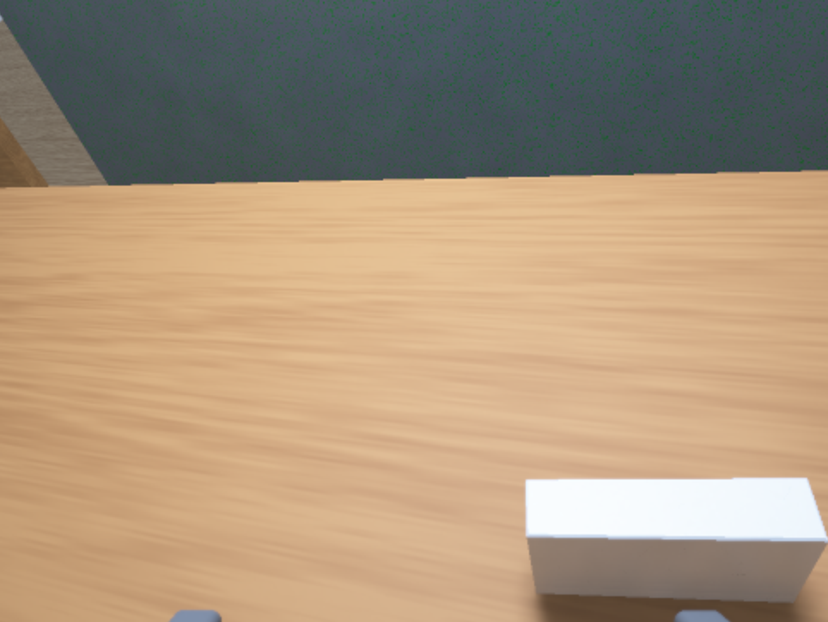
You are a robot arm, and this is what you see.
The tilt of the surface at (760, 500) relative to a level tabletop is 0 deg.
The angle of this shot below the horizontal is 44 deg.
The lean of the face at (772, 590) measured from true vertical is 0 deg.
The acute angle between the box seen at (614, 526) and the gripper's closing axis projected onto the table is 7 deg.
